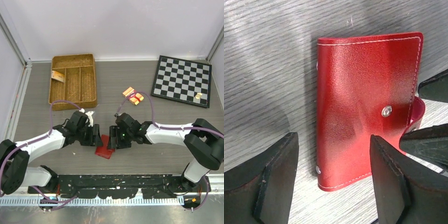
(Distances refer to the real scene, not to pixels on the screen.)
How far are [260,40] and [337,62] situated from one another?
43 mm

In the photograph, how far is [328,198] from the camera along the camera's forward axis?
19.7 cm

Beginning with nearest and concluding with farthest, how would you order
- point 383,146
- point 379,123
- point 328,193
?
point 383,146 → point 379,123 → point 328,193

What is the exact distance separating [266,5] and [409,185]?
106 millimetres

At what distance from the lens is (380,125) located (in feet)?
0.557

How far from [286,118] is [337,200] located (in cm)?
9.4

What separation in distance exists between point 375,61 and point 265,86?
2.63 inches

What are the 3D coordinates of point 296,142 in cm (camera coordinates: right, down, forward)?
(-2.3, 1.8, 14.0)

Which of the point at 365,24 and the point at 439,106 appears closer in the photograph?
the point at 365,24

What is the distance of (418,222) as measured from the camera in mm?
62

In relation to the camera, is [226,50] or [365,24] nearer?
[226,50]

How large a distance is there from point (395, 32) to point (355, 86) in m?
0.053

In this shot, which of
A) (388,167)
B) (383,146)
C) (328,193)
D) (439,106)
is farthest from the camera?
(439,106)

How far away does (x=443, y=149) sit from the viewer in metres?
0.139

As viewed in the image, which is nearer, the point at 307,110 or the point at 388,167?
the point at 388,167

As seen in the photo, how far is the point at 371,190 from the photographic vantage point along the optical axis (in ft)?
0.726

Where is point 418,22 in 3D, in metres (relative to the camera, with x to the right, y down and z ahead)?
(0.060, -0.065, 0.172)

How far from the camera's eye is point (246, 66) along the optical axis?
0.414 ft

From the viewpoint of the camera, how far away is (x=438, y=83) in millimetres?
177

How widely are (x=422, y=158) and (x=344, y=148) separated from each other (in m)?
0.052

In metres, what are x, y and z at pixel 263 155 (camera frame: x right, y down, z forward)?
(-0.032, 0.019, 0.106)

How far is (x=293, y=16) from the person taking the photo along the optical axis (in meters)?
0.128

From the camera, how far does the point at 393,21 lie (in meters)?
0.161
